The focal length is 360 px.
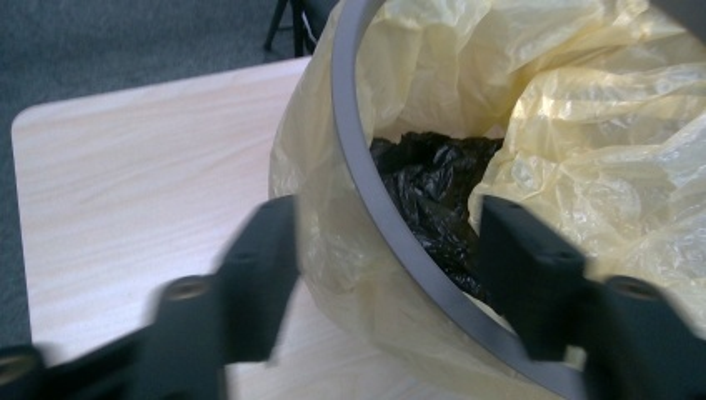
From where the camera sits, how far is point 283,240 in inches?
3.37

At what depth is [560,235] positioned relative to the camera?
78 mm

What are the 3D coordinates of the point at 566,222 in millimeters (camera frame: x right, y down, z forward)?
(106, 11, 178)

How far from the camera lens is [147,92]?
37.9cm

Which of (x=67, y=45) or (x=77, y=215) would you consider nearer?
(x=77, y=215)

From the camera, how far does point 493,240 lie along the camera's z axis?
0.296 feet

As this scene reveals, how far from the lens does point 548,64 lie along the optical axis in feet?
0.663

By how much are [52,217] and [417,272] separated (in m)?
0.366

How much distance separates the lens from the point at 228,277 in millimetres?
71

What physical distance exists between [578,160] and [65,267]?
394 mm

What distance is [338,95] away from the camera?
11.7cm

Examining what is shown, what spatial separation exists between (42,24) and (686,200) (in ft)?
5.059

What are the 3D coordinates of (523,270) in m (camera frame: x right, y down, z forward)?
(0.036, 0.015, 0.076)

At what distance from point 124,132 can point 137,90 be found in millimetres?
51

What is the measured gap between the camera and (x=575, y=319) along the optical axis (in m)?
0.072

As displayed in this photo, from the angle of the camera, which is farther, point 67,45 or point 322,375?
point 67,45

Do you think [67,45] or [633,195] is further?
[67,45]
